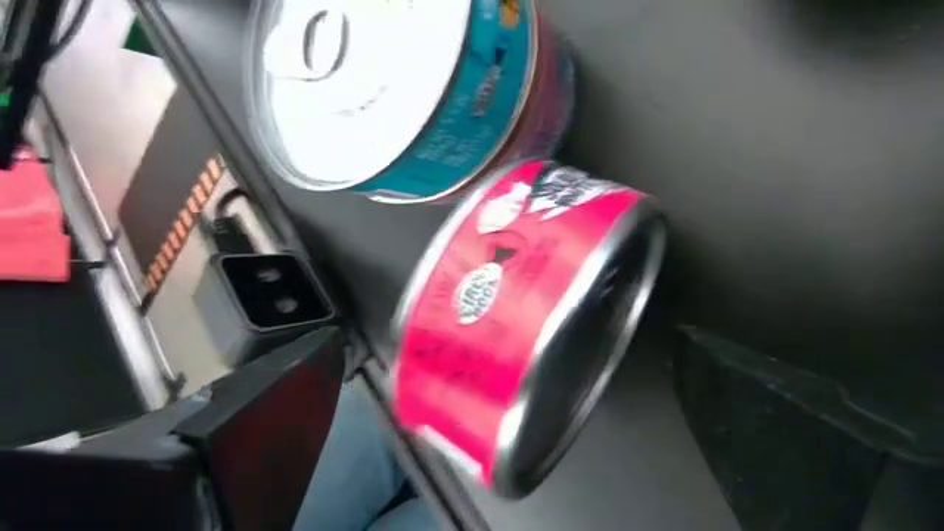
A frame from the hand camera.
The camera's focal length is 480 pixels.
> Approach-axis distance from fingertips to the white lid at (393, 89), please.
3.1 centimeters ahead.
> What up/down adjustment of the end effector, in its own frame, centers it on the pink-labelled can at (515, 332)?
Should be 1.1 centimeters up.
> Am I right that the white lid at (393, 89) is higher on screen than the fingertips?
Yes.
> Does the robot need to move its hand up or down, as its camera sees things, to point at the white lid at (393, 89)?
Up.
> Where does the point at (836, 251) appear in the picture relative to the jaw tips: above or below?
In the picture, the point at (836, 251) is above the jaw tips.
